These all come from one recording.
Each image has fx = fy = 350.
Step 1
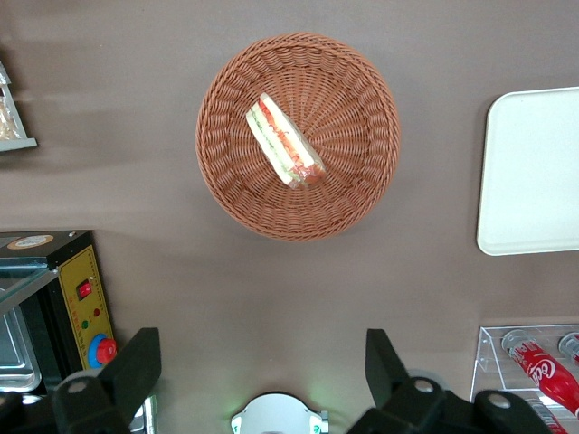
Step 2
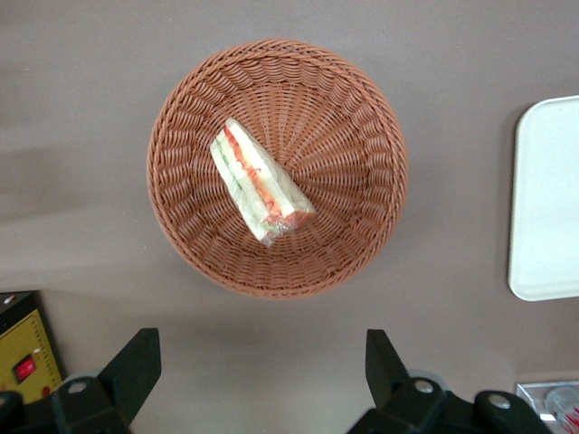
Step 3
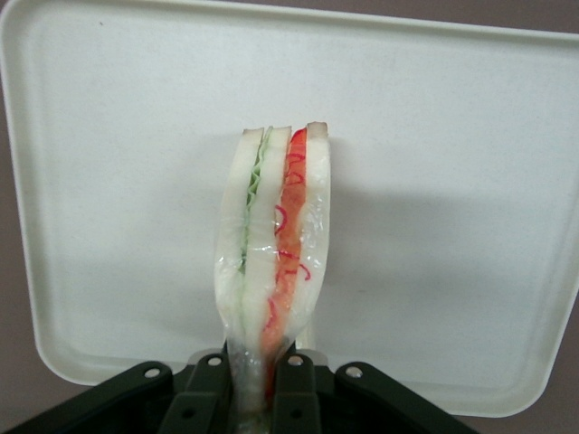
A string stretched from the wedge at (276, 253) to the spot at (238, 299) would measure 0.02 m.
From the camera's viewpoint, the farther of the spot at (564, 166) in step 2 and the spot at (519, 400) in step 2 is the spot at (564, 166) in step 2.
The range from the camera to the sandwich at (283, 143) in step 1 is 0.46 m.
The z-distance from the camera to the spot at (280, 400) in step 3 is 0.09 m.
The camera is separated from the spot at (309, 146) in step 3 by 0.17 m.
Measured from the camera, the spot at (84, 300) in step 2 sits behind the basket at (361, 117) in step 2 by 0.12 m.
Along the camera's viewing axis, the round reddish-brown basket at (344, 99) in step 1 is 0.52 m out.
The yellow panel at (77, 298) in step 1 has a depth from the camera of 0.56 m.
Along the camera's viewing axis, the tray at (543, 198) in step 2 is 0.45 m out.
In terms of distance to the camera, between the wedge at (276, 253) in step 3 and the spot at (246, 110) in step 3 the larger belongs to the spot at (246, 110) in step 3.
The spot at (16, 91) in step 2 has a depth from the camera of 0.42 m.
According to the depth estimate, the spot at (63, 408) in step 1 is 0.10 m from the camera.
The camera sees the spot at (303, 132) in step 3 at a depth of 0.18 m.
